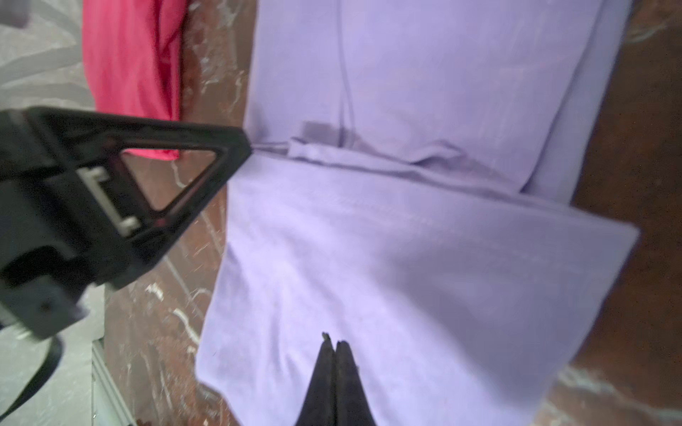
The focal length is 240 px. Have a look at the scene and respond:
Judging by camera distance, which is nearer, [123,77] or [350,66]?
[350,66]

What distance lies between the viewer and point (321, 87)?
0.137m

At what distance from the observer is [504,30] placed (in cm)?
9.6

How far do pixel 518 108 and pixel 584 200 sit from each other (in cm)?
4.0

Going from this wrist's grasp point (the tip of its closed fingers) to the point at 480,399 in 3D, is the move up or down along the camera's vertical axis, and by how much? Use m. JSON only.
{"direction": "down", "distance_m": 0.024}

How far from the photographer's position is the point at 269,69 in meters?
0.163

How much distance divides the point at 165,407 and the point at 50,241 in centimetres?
34.1

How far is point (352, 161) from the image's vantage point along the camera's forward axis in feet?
0.394

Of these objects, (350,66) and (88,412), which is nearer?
(350,66)

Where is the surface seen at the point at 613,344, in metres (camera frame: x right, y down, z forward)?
(0.101, 0.044, 0.086)

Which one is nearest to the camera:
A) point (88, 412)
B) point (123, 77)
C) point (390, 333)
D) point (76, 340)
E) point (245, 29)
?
point (390, 333)

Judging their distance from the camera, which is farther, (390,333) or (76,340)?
(76,340)

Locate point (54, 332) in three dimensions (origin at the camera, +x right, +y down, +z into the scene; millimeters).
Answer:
(-94, 38, 81)

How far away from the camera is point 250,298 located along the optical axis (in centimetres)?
17.1

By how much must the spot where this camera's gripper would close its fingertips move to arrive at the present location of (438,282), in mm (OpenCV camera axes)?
(49, -22, 15)

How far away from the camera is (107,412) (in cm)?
46.2

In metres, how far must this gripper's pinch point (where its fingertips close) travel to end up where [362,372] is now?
0.051

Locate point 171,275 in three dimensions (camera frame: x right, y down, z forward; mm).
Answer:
(-192, 68, 285)

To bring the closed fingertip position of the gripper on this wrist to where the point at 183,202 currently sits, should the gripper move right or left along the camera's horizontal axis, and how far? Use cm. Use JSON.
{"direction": "left", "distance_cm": 7.2}

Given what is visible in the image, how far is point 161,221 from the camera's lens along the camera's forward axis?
4.36 inches

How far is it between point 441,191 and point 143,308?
16.30 inches

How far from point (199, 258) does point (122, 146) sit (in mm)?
169

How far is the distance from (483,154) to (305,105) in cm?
9.7

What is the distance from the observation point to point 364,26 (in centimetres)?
12.2

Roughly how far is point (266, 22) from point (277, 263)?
0.153 metres

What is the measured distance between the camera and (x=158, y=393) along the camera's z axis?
0.323m

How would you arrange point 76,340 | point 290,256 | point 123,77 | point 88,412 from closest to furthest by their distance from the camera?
point 290,256 < point 123,77 < point 76,340 < point 88,412
